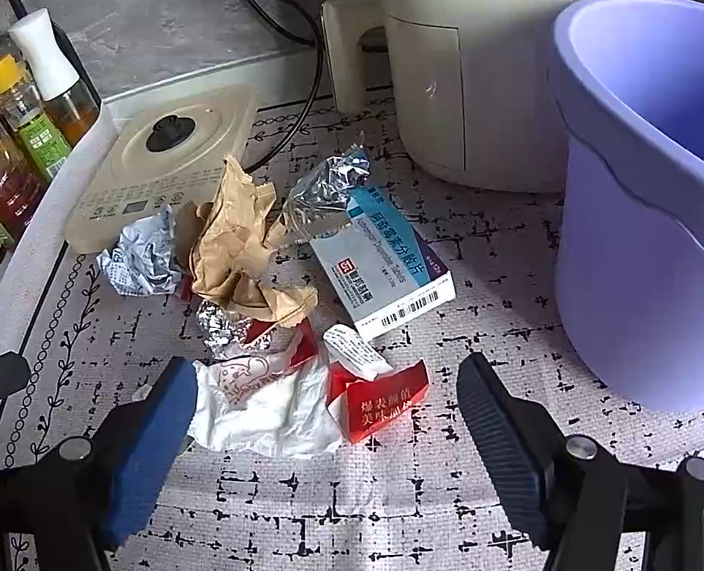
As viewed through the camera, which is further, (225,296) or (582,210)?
(225,296)

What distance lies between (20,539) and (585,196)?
39.0 centimetres

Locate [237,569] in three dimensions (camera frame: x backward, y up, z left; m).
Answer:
(-0.198, -0.152, 0.057)

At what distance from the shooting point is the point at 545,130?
0.26m

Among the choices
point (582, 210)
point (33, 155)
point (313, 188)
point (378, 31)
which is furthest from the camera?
point (33, 155)

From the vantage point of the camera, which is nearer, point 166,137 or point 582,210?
point 582,210

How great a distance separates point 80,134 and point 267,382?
389 mm

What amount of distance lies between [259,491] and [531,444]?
185 mm

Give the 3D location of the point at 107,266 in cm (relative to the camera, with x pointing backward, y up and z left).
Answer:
(-27.0, 1.0, 16.4)

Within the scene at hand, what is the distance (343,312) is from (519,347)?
112 millimetres

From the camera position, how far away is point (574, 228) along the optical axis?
0.20 metres

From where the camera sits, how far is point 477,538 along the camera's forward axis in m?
0.19

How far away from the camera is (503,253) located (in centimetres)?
29.3

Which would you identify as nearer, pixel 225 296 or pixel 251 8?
pixel 225 296

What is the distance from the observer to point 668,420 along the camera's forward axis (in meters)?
0.20

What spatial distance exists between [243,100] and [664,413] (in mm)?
459

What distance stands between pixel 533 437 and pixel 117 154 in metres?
0.48

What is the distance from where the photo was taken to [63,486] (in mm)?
63

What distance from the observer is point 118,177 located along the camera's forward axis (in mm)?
394

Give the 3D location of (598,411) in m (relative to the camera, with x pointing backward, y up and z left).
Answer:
(-0.216, -0.072, -0.137)

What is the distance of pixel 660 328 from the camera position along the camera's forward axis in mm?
151

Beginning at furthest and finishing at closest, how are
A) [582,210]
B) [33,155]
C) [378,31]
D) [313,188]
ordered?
[33,155] > [378,31] > [313,188] > [582,210]

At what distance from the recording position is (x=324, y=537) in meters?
0.20
